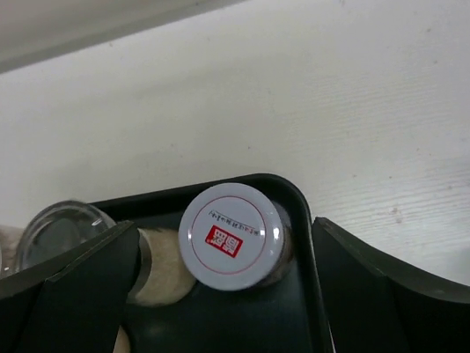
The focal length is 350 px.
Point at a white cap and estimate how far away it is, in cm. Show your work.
Location: (231, 227)
Opposite edges: (231, 183), (231, 290)
Span in pixels = 290 - 183 = 107 px
Real span ≈ 6.0 cm
Depth = focal length · real span / span in pixels = 350 · 6.0 / 107 = 19.6 cm
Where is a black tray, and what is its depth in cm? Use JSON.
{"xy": [256, 338], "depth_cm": 26.8}
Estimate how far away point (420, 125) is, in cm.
28.2
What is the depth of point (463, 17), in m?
0.298
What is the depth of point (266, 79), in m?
0.328
